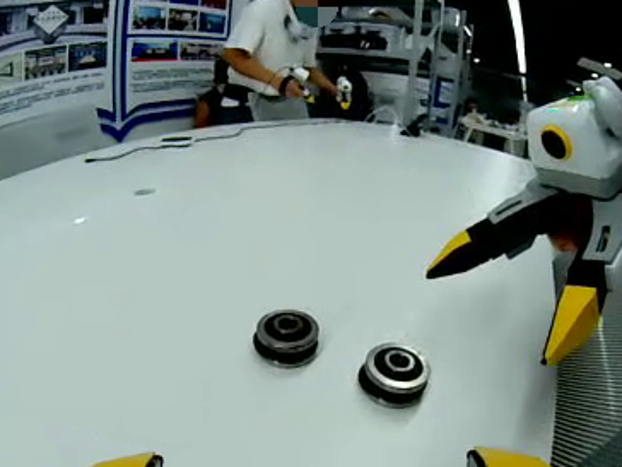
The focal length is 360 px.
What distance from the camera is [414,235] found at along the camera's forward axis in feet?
1.479

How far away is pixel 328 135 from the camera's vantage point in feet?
4.069

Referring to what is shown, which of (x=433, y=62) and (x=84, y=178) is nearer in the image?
(x=84, y=178)

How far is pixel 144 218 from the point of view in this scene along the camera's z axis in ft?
1.490

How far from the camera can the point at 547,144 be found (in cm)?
20.9

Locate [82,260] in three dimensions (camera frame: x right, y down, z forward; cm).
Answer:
(-24.9, 2.1, 33.9)

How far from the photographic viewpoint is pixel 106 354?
217mm

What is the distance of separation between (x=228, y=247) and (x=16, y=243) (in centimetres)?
31.3

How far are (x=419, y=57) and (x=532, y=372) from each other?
2.475m

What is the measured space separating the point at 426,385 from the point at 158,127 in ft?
8.690

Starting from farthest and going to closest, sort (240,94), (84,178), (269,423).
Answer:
1. (240,94)
2. (84,178)
3. (269,423)

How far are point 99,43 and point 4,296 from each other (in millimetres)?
2224

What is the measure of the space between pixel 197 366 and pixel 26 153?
0.992 metres

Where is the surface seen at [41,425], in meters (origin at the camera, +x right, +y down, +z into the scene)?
(-0.166, 0.108, 0.151)

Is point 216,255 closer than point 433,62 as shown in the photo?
Yes

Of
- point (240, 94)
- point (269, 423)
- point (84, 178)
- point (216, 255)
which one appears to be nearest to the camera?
point (269, 423)

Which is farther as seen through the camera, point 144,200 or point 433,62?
point 433,62

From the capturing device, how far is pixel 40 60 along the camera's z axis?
1.479 m

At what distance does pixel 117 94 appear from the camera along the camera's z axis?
202.8 centimetres

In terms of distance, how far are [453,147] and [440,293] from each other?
3.847 ft

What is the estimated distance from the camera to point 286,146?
3.228 ft

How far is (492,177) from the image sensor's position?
2.989 feet

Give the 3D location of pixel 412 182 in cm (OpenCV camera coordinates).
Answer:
(20.4, -10.8, 71.0)
